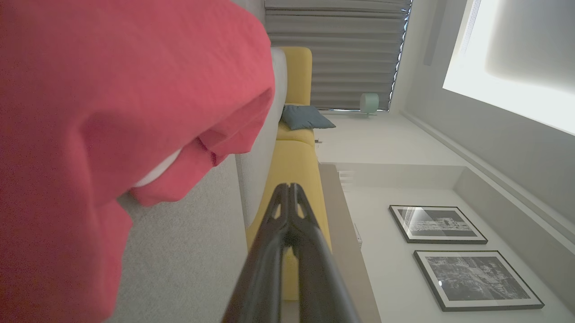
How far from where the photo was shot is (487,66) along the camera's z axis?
218.4 cm

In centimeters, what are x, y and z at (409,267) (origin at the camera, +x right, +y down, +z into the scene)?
(81.7, 64.3, 144.3)

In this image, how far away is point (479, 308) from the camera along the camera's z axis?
117.6 cm

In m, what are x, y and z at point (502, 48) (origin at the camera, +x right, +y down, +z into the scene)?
(2.103, -1.201, 2.013)

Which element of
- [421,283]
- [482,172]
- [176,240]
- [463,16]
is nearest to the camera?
[176,240]

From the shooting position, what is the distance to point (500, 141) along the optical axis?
197.0 centimetres

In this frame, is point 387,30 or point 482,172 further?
point 387,30

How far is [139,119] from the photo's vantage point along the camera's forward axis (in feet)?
0.206

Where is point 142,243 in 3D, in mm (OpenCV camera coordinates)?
(-121, 60, 180)

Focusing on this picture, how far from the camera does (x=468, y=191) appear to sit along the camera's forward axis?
2.039 m

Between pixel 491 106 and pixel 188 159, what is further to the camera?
pixel 491 106

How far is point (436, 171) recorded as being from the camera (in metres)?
2.147

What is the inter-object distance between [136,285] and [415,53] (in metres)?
4.270

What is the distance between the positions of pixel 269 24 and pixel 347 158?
2.429m

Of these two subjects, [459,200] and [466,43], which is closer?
[459,200]

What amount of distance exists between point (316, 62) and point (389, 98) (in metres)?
1.397

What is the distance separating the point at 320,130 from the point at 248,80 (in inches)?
113.93

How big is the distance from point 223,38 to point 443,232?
6.780 feet

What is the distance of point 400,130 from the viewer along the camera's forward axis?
2982 millimetres

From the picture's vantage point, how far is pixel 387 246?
5.261ft

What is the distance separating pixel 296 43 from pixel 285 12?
43.3cm

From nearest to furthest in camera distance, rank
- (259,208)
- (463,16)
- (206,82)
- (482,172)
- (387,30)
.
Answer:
(206,82)
(259,208)
(482,172)
(463,16)
(387,30)

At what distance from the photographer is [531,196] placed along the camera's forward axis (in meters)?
1.628
